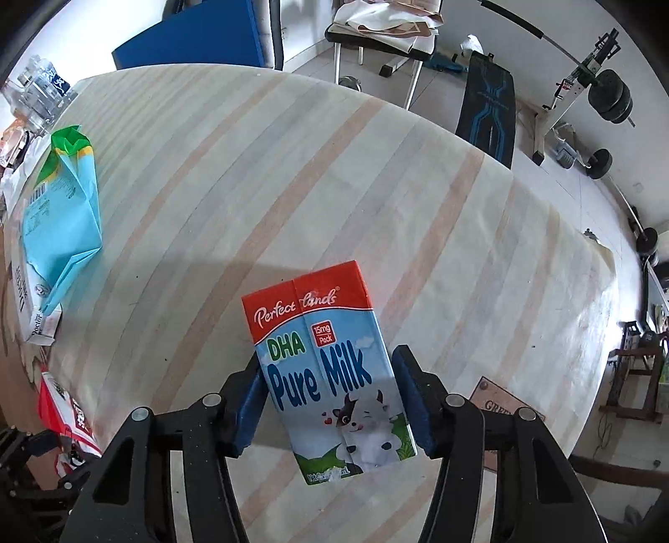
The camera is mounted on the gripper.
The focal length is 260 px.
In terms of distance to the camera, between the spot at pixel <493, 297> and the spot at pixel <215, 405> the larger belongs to the spot at pixel <493, 297>.
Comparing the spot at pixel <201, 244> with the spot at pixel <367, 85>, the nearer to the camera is the spot at pixel <201, 244>.
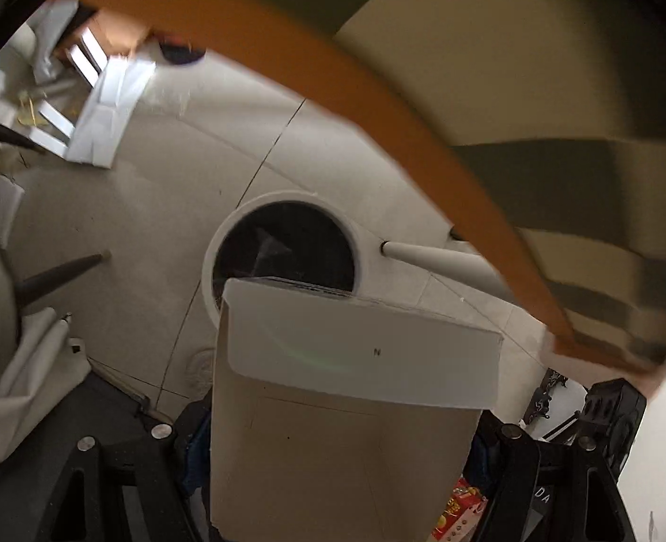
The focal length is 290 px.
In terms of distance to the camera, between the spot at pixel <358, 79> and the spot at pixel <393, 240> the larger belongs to the spot at pixel <393, 240>.
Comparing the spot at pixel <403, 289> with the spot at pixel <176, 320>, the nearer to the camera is the spot at pixel <176, 320>.
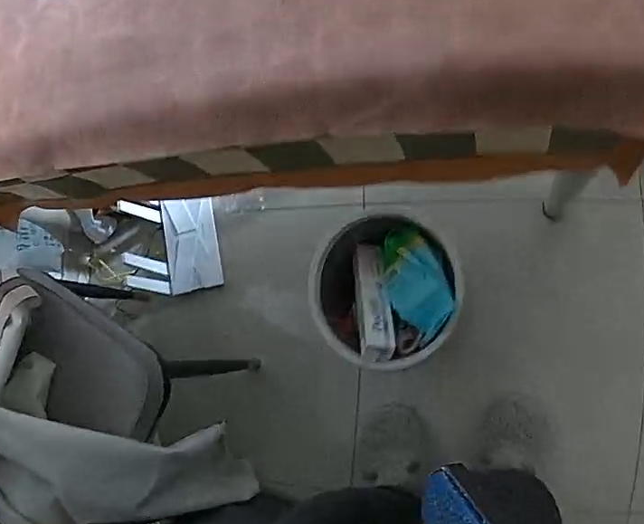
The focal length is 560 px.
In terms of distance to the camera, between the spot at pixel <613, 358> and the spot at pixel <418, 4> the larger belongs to the spot at pixel <613, 358>.
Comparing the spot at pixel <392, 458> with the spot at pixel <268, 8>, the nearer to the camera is the spot at pixel <268, 8>.
